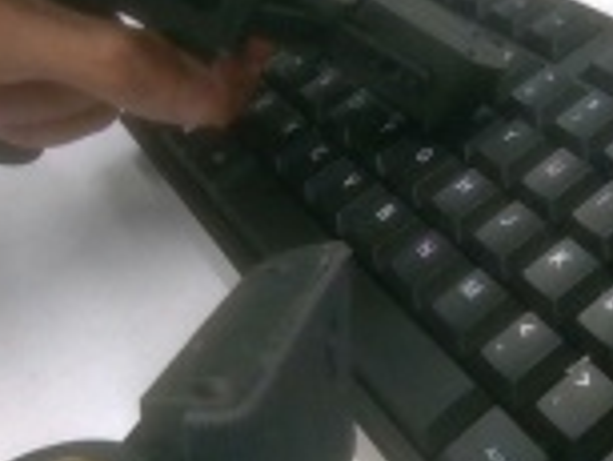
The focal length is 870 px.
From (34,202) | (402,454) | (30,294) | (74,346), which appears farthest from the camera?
(34,202)

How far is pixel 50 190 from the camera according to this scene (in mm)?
331

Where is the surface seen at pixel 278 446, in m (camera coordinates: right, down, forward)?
(-0.002, 0.018, 0.075)

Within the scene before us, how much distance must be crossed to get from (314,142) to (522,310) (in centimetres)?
9.3

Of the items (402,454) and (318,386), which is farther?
(402,454)

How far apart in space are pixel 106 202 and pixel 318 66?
0.086 metres

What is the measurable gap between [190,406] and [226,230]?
0.603 feet

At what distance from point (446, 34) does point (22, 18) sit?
10.3cm

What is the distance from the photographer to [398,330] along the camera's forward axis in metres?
0.197

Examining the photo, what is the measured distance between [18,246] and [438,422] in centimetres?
18.6

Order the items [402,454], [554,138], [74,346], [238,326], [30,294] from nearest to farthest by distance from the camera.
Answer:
[238,326] → [402,454] → [554,138] → [74,346] → [30,294]

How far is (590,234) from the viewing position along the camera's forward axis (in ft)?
0.620

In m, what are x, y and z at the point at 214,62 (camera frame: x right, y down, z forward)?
(-0.022, -0.043, 0.237)

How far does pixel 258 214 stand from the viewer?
9.72 inches

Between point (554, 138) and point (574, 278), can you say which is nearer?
point (574, 278)

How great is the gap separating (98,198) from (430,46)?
14.1cm

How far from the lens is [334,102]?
0.268 m

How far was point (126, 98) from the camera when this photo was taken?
0.239 metres

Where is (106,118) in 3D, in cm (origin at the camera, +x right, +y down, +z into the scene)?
(-5.5, -3.2, 27.1)

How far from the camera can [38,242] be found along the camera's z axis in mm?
312

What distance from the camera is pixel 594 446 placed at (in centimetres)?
15.7

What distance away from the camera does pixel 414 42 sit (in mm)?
225

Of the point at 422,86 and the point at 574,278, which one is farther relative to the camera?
the point at 422,86
